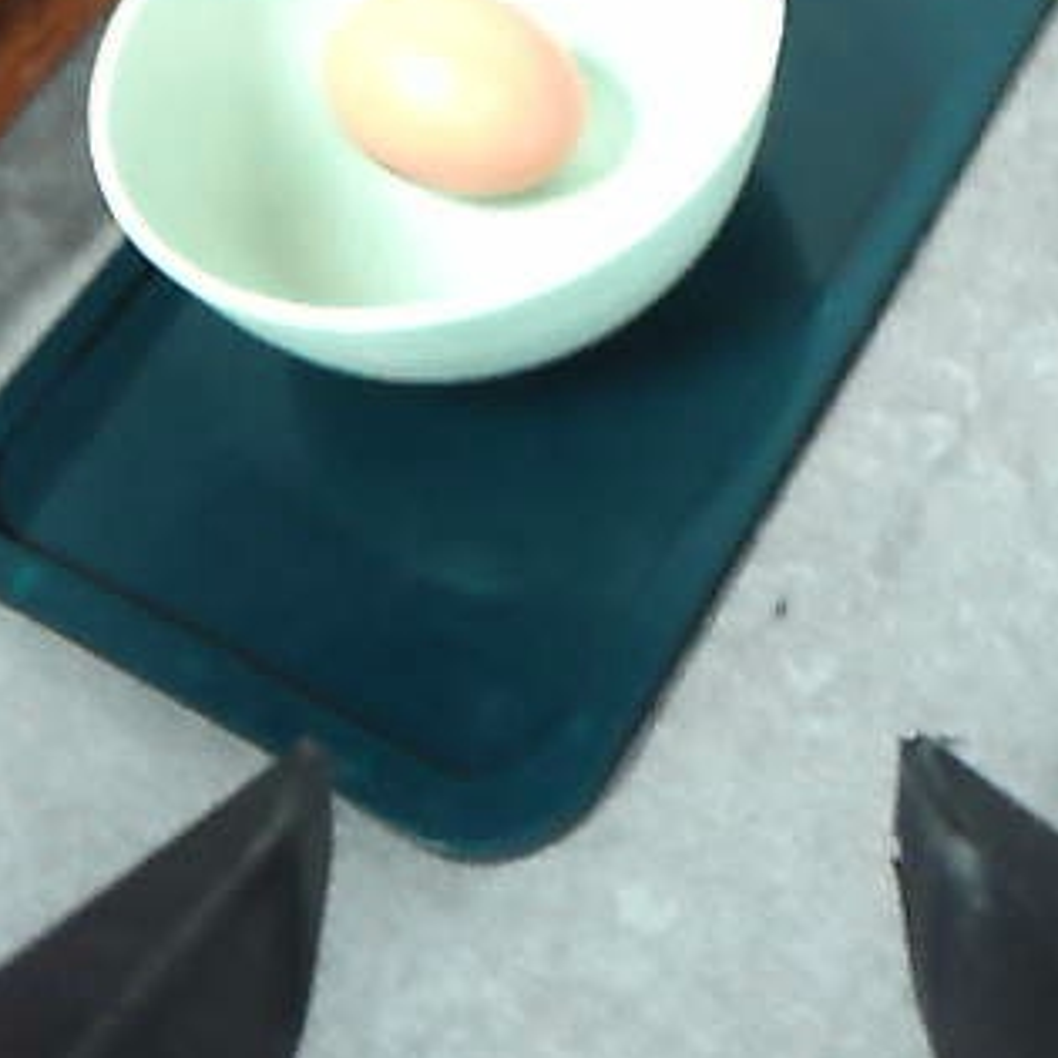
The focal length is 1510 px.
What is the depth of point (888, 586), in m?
0.283
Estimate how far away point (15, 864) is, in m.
0.286
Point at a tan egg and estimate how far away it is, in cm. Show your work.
Position in the image: (461, 89)
Endpoints: (332, 28), (575, 150)
Span in the image = √((575 - 332)² + (150 - 28)²) = 272 px
Actual span ≈ 5.6 cm
Depth = focal length · actual span / span in the image = 1510 · 5.6 / 272 = 31.1 cm
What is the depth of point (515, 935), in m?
0.264
